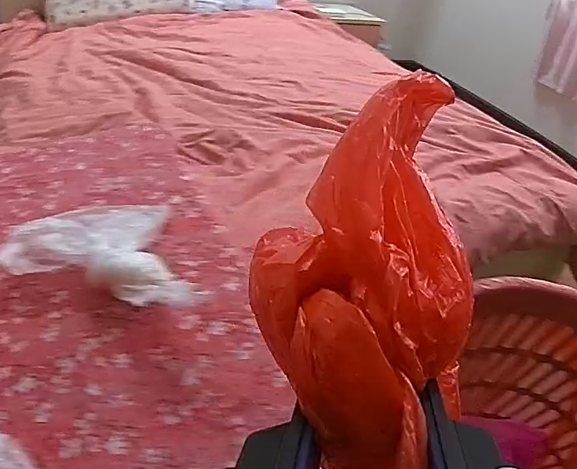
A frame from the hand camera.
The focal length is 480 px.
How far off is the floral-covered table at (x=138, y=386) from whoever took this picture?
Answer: 10.1 inches
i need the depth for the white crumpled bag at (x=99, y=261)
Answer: 11.5 inches
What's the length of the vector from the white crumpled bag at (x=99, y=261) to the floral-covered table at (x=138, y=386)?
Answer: 3.3 inches
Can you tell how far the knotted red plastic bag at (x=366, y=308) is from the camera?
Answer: 4.0 inches
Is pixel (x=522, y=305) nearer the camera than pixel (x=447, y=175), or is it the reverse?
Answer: Pixel (x=522, y=305)
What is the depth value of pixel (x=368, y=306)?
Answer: 4.0 inches
